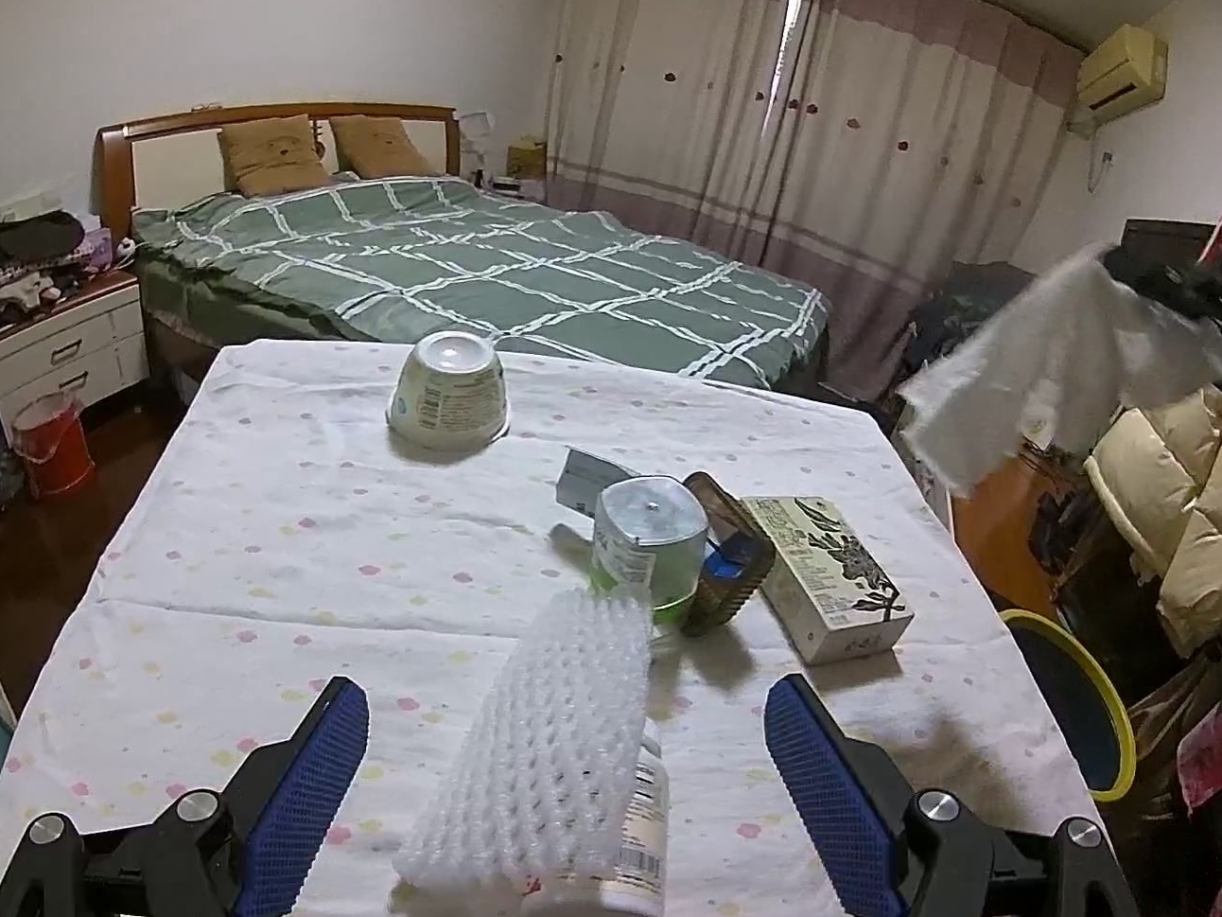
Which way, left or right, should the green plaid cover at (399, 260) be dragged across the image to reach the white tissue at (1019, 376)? Right
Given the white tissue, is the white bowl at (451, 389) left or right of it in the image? Left
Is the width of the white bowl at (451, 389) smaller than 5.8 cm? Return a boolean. False
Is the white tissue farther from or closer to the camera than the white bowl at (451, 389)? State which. Closer
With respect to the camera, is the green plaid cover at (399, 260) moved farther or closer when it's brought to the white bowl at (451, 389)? Closer
